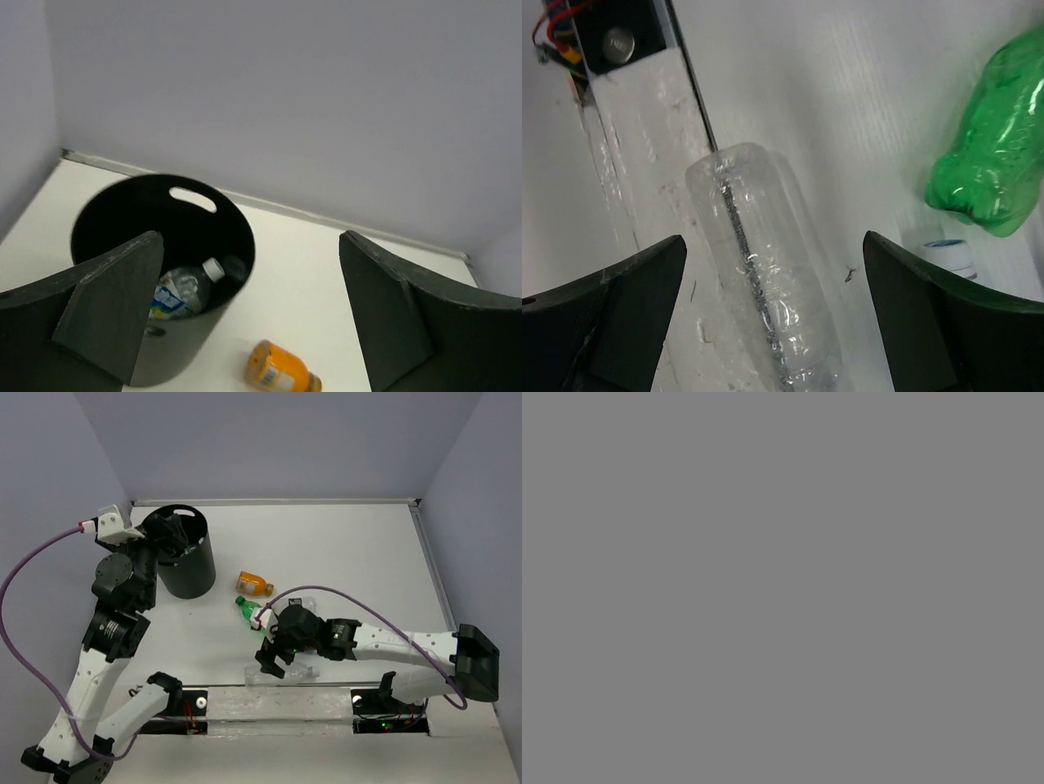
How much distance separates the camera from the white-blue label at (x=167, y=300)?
417mm from the camera.
